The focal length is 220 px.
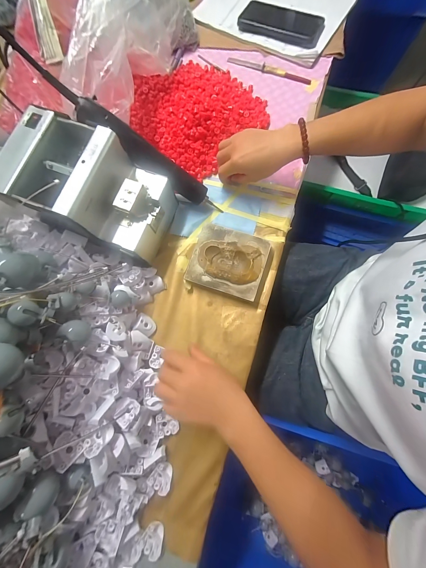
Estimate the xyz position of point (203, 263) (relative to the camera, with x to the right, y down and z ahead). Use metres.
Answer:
(-0.015, -0.033, 0.357)

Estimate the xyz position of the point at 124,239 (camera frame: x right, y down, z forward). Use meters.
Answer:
(-0.126, -0.063, 0.316)

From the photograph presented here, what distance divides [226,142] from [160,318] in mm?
301

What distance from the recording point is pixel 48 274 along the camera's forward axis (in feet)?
0.962

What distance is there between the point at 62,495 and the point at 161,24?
0.750 metres

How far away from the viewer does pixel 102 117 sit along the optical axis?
0.985 ft

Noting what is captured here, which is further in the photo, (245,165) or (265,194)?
(265,194)

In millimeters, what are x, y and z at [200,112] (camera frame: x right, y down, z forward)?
(-21, -303, 394)

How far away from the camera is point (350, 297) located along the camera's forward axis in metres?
0.347

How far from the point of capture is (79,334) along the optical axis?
25.9 centimetres

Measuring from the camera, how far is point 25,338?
9.14 inches

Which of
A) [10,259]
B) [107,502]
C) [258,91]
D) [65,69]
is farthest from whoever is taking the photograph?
[258,91]

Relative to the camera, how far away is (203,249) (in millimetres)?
359

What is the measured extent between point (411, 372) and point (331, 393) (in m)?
0.198

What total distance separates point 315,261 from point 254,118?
0.944 feet

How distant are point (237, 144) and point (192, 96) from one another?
17.8cm

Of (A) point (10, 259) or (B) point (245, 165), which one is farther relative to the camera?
(B) point (245, 165)

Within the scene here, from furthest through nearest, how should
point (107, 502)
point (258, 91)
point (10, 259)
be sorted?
point (258, 91) → point (107, 502) → point (10, 259)

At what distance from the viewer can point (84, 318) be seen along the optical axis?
287 mm

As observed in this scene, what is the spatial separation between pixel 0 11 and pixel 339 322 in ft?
3.507

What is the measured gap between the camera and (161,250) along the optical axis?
1.290ft

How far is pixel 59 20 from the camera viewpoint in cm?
43.4
